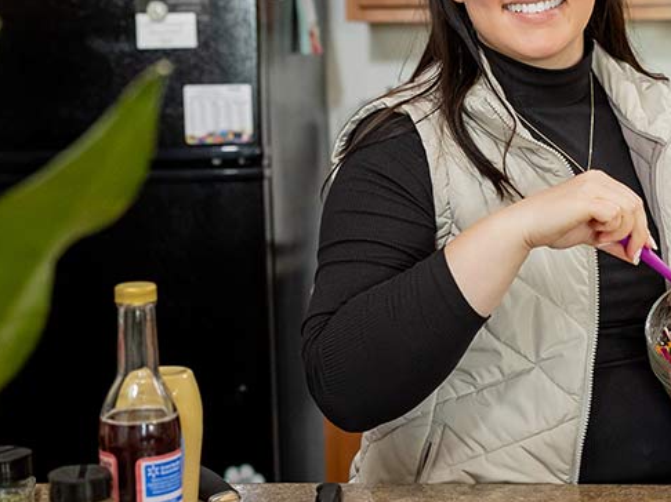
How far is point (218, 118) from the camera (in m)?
2.549
